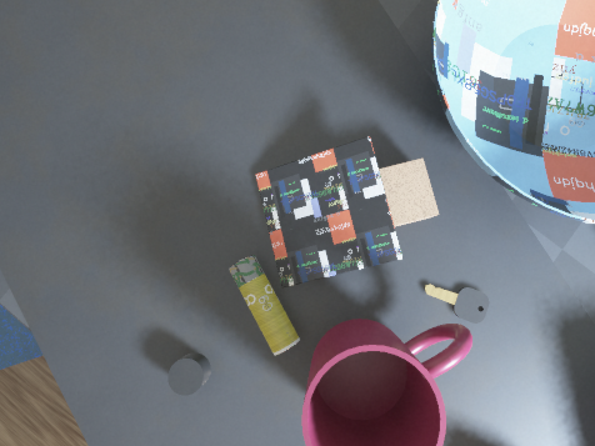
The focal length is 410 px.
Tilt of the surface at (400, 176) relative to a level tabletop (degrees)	0
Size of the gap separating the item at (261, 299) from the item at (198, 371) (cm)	5
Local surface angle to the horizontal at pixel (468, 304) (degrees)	0
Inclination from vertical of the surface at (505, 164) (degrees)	54
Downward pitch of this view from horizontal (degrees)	83
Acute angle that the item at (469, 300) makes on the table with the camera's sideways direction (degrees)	22
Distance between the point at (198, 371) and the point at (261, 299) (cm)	7
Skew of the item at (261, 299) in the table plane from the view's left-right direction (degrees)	61
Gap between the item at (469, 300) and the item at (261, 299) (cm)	10
